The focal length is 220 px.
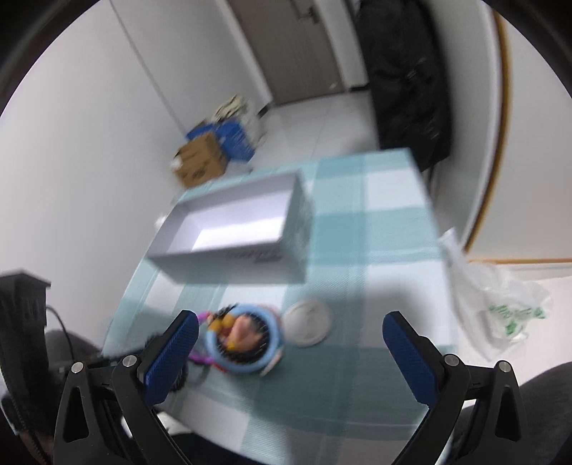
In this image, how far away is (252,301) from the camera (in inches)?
8.22

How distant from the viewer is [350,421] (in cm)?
11.4

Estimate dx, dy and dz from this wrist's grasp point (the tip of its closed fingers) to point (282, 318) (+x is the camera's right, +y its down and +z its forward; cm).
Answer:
(-0.9, 2.5, 5.7)

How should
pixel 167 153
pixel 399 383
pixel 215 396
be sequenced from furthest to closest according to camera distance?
1. pixel 167 153
2. pixel 215 396
3. pixel 399 383

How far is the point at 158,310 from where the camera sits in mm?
243

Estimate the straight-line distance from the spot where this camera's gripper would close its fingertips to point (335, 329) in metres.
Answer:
0.056

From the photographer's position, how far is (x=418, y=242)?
0.183 m

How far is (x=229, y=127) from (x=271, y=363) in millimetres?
1413

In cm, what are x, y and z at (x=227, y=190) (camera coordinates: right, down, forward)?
(-7.7, -6.8, 24.9)

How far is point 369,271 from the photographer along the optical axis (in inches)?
7.32

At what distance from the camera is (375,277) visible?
0.591ft

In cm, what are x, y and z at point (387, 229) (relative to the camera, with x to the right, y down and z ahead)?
(9.6, -1.9, 20.7)

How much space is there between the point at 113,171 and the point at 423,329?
121.7 centimetres

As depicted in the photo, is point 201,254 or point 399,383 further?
point 201,254

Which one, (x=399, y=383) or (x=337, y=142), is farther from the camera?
(x=337, y=142)

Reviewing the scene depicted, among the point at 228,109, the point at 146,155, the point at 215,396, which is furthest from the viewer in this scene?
the point at 228,109

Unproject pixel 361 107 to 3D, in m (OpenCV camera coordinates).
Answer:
(0.582, -1.177, 1.506)

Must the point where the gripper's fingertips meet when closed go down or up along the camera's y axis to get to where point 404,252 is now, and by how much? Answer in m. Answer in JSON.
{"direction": "up", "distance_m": 0.032}

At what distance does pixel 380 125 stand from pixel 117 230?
1124 millimetres

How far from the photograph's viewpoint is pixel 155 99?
89.0 centimetres

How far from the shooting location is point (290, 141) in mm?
1406

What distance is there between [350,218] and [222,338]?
17.6cm

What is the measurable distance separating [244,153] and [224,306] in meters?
1.337

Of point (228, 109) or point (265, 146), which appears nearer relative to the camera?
point (228, 109)

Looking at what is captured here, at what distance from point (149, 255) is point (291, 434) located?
0.228 meters

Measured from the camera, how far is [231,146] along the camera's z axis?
1210 mm

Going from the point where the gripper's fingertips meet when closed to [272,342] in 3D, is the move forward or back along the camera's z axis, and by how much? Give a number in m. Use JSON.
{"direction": "forward", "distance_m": 0.033}
